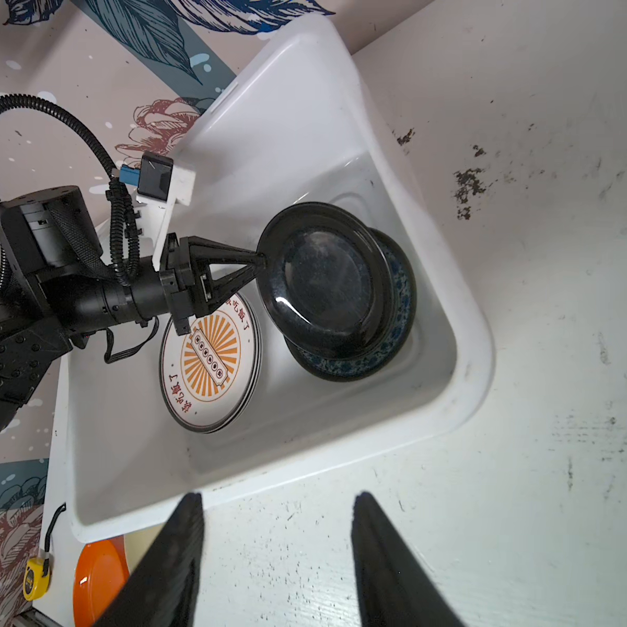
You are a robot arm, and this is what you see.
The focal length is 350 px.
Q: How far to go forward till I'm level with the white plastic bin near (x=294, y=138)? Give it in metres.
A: Around 0.337 m to go.
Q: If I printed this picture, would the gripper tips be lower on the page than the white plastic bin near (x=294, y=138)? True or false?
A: True.
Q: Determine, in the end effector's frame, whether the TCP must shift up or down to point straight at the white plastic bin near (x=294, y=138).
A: Move up.
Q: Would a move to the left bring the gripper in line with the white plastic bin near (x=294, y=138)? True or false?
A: false
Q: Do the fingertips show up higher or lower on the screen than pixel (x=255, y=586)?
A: In the image, the fingertips appear higher than pixel (x=255, y=586).
